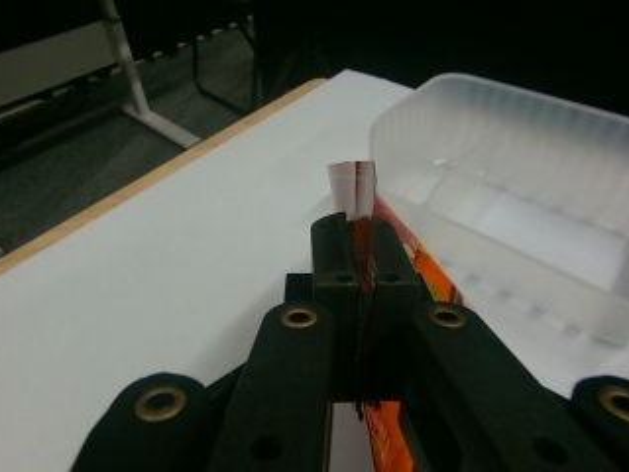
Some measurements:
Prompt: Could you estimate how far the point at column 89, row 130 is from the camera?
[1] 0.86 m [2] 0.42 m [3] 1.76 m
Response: 3

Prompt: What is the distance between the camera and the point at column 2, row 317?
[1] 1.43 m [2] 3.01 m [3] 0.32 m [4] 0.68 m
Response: 3

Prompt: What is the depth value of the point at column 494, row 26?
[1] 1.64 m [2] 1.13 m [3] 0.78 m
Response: 2

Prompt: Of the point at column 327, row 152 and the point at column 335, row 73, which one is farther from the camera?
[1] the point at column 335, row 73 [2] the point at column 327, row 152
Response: 1

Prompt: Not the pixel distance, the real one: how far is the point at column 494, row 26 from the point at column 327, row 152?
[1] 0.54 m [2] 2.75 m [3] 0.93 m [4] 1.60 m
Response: 3

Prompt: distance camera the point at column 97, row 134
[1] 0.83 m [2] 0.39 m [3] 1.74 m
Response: 3

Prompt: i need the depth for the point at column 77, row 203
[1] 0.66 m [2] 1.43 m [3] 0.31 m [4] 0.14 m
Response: 2

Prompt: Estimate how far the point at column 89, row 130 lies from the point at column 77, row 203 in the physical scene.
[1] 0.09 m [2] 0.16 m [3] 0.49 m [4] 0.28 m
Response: 3

